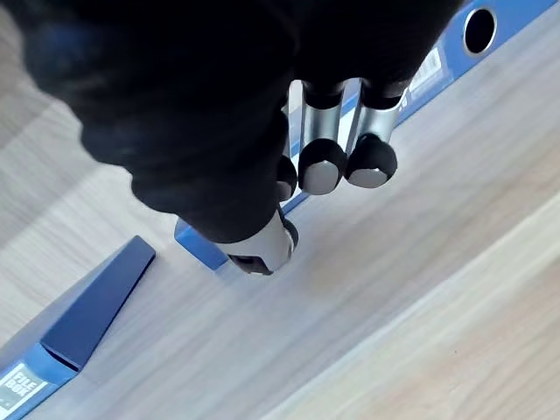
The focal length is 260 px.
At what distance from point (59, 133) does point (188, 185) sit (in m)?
0.41

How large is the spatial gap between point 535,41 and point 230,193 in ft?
0.92

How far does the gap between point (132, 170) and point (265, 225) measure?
38 mm

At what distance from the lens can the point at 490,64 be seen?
21.4cm

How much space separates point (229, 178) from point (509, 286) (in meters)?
0.11

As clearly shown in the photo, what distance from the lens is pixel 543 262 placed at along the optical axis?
0.316 ft

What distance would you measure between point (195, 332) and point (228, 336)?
34 millimetres

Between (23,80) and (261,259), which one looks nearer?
(261,259)

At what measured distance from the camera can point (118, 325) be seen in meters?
0.25

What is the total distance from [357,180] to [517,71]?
170 millimetres

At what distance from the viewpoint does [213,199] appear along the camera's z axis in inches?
2.50

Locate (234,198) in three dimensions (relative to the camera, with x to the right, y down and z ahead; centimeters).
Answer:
(-1.0, -0.5, 6.5)

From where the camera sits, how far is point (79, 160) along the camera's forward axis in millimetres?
368

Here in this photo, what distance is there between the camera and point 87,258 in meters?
0.40

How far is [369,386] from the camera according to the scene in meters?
0.10

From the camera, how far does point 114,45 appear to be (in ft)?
0.13

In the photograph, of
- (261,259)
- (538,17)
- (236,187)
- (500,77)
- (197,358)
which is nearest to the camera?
(236,187)

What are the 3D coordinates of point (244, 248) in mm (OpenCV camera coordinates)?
(-9, 9, 84)

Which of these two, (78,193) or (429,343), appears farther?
(78,193)

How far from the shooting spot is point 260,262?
0.09 metres

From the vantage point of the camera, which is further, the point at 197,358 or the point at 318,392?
the point at 197,358

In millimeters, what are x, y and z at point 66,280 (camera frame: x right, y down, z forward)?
(-312, 92, 397)

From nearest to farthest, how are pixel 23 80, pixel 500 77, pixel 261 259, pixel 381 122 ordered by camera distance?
pixel 261 259 < pixel 381 122 < pixel 500 77 < pixel 23 80
